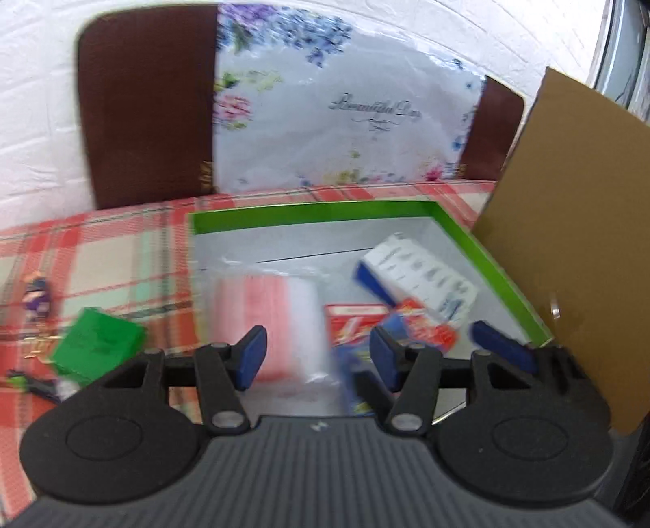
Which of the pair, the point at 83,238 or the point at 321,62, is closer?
the point at 83,238

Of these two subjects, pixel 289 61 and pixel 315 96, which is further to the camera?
pixel 315 96

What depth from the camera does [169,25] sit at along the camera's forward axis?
219 mm

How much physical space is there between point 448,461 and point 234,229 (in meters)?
0.242

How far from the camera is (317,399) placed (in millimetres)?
203

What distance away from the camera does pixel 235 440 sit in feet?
0.172

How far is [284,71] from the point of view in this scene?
311 millimetres

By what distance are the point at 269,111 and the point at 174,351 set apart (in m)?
0.292

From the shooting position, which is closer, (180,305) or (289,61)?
(180,305)

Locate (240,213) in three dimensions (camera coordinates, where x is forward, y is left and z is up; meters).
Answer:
(0.249, 0.065, 0.040)

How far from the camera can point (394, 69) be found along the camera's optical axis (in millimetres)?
365

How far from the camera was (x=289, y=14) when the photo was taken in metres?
0.264

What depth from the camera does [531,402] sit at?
0.182 ft

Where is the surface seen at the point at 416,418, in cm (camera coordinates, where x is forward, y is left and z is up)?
(6.0, -2.3, -3.6)

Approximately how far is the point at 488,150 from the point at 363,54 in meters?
0.413

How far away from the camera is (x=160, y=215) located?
0.329 metres

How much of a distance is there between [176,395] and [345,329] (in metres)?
0.141

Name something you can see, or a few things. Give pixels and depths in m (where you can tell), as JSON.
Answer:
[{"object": "small green box", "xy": [97, 345], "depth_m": 0.164}, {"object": "green tray", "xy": [493, 273], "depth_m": 0.277}, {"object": "pink-and-clear plastic bag", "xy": [268, 321]}, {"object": "plaid cloth", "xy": [101, 252], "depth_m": 0.268}]
